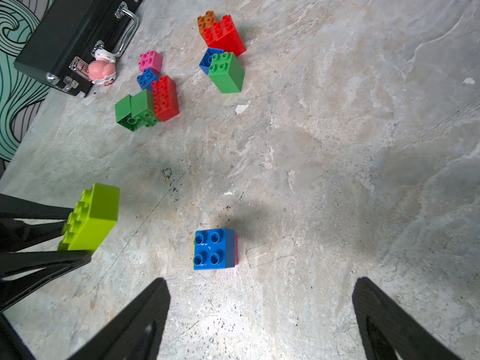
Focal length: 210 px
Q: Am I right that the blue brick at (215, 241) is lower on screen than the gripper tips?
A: no
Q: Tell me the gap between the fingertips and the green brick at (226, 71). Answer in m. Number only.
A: 0.251
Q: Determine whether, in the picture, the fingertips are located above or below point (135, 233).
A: below
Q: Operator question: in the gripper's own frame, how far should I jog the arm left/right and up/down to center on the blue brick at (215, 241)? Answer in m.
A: left: 0.039, then down: 0.058
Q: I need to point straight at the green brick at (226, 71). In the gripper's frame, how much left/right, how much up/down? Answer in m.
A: left: 0.041, then up: 0.070
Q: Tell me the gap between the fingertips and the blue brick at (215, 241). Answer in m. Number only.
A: 0.112
